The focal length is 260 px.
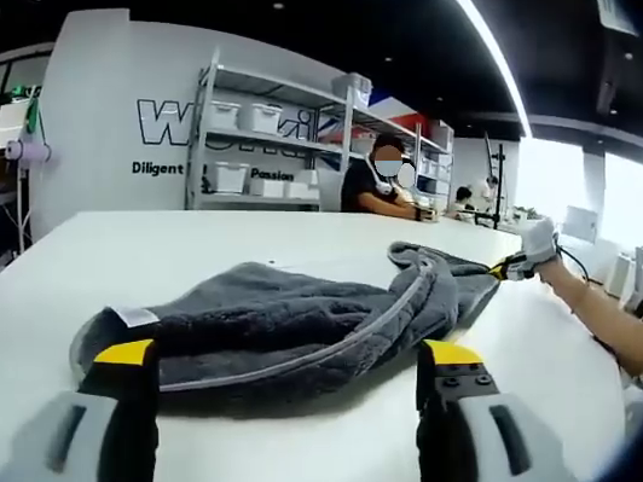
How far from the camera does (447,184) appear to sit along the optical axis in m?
4.850

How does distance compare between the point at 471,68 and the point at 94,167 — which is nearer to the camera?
the point at 94,167

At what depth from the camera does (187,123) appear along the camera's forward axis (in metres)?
2.093

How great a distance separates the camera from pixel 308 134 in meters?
3.008

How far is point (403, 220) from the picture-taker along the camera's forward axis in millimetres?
1356

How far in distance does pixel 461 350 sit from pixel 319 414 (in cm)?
9.9

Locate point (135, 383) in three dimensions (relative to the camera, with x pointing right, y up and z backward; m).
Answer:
(-0.063, -0.052, -0.062)

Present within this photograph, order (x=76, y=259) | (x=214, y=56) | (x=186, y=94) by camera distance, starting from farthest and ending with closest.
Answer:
(x=186, y=94), (x=214, y=56), (x=76, y=259)

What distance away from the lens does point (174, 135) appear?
6.714 feet

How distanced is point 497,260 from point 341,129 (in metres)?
2.890

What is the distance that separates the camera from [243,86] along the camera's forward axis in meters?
2.087

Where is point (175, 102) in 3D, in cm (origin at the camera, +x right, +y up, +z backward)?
(-140.9, 137.1, -194.0)

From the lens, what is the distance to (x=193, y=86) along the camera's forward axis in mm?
2001

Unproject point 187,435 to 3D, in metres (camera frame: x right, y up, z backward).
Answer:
(-0.072, -0.114, -0.100)

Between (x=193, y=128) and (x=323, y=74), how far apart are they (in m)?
1.914

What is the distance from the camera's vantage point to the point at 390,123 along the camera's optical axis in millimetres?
3064

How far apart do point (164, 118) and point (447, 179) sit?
5011mm

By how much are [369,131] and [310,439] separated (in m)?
3.933

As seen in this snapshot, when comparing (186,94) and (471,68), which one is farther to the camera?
(471,68)

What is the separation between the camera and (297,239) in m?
0.610

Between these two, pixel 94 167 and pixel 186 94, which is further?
pixel 186 94

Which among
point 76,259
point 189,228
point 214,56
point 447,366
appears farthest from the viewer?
point 214,56

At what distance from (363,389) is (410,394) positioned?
0.124 feet
